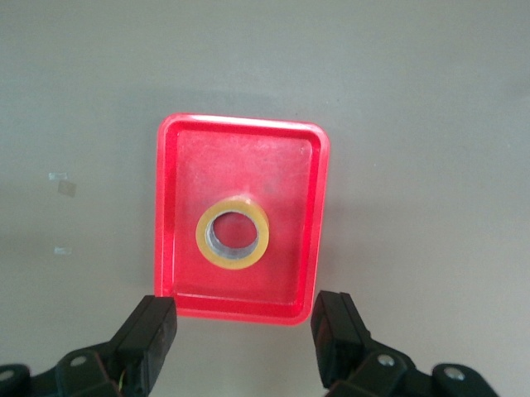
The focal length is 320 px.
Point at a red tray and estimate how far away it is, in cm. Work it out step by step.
Pixel: (214, 159)
Opposite edges: (228, 320), (245, 118)
Size in the image = √((245 − 228)² + (320 − 118)²) = 203 px
Physical size ≈ 33.2 cm
Depth = focal length × physical size / size in the image = 320 × 33.2 / 203 = 52.3 cm
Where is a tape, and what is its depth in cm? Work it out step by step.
Pixel: (227, 256)
Opposite edges: (195, 232), (268, 232)
Size in the image = 268 − 195 = 73 px
Physical size ≈ 11.2 cm
Depth = focal length × physical size / size in the image = 320 × 11.2 / 73 = 49.1 cm
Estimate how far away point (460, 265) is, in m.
0.536
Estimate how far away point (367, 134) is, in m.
0.507
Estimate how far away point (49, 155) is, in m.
0.531
